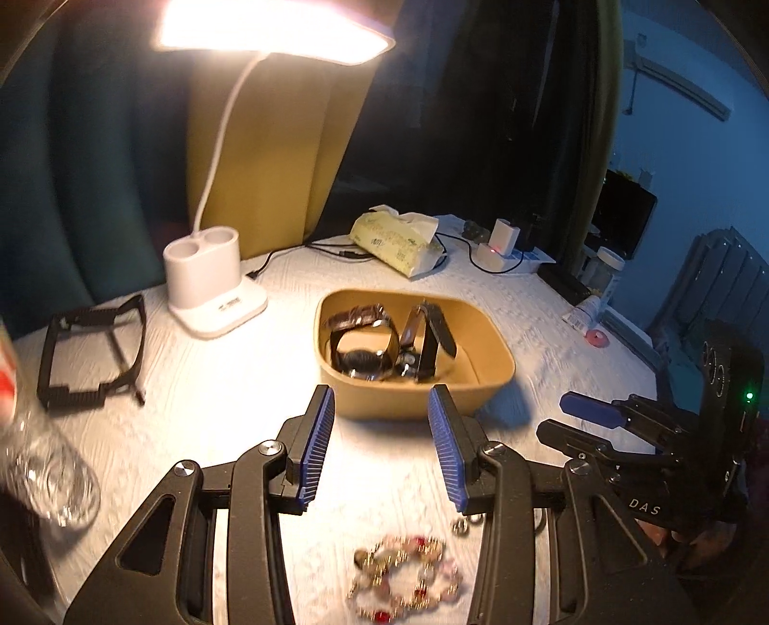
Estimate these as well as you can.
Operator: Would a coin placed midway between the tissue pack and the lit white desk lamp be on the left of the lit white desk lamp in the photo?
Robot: no
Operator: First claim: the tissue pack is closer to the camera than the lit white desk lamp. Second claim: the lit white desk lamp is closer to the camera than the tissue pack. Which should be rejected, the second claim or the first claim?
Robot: the first claim
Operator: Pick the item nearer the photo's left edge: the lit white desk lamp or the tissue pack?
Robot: the lit white desk lamp
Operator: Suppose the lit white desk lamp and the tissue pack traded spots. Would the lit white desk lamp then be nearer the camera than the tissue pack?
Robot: no
